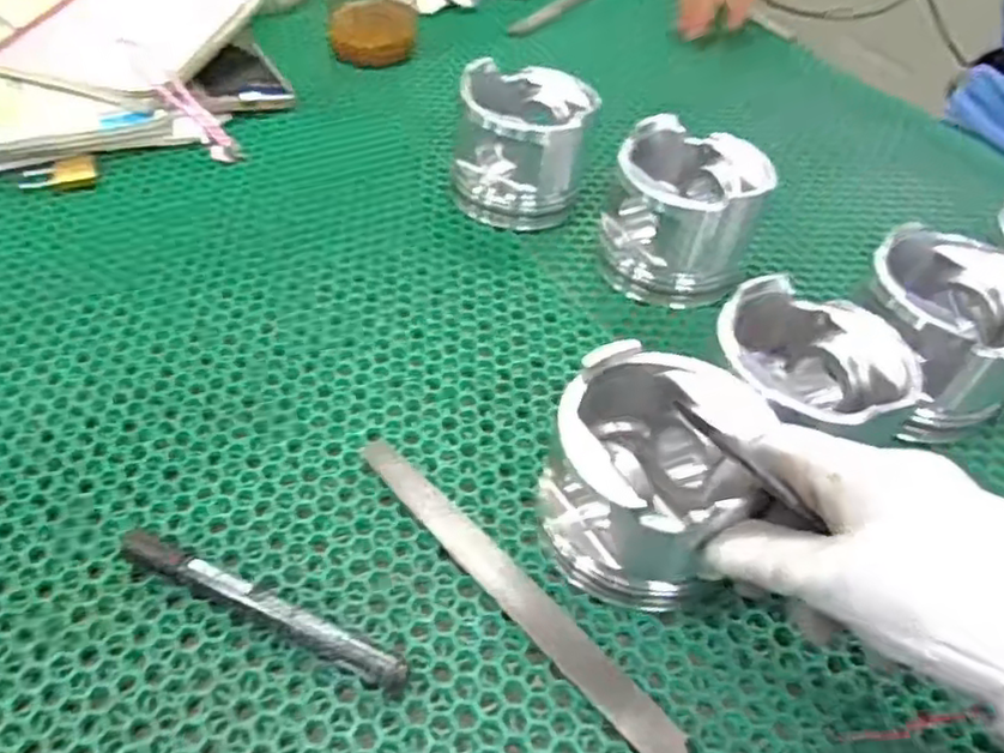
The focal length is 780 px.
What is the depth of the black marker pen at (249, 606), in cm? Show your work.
Edges: (122, 539), (406, 682)
True span across the line of sight ≈ 14.3 cm
Span in the image = sqrt((406 - 122)^2 + (682 - 539)^2) = 318 px
Distance = focal length * true span / span in the image = 780 * 14.3 / 318 = 35.1 cm
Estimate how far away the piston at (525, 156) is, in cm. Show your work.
Edges: (525, 66), (525, 232)
True span across the line of sight ≈ 11.7 cm
Span in the image = 232 - 66 = 166 px
Distance = focal length * true span / span in the image = 780 * 11.7 / 166 = 55.0 cm
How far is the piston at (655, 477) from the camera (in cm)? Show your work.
Edges: (640, 343), (640, 610)
True span across the line of sight ≈ 12.2 cm
Span in the image = 610 - 343 = 267 px
Distance = focal length * true span / span in the image = 780 * 12.2 / 267 = 35.6 cm
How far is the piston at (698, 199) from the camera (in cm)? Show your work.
Edges: (722, 132), (664, 306)
True span across the line of sight ≈ 11.9 cm
Span in the image = sqrt((722 - 664)^2 + (306 - 132)^2) = 183 px
Distance = focal length * true span / span in the image = 780 * 11.9 / 183 = 50.7 cm
